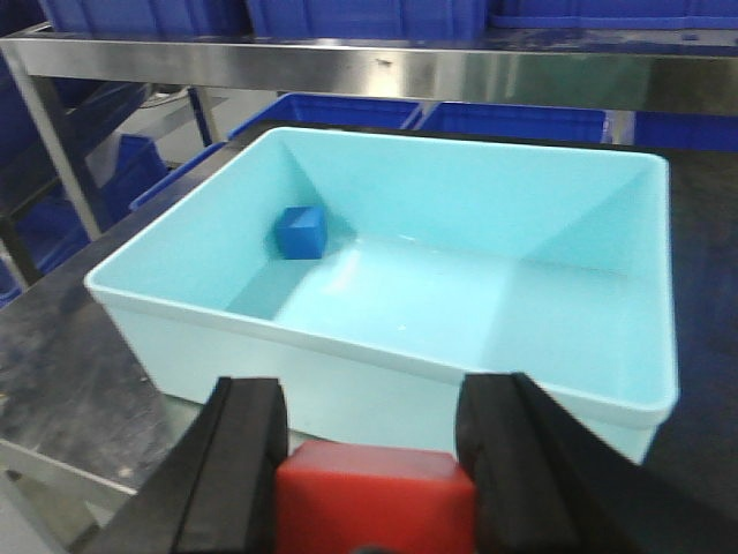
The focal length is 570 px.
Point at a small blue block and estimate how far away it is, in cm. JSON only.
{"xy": [302, 231], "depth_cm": 49.4}
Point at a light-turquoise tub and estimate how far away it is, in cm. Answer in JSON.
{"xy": [347, 376], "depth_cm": 30.5}
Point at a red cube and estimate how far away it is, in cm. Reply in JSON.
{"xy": [376, 495], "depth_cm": 9.5}
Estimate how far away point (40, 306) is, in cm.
50.2
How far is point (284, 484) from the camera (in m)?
0.10
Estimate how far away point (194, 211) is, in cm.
42.0
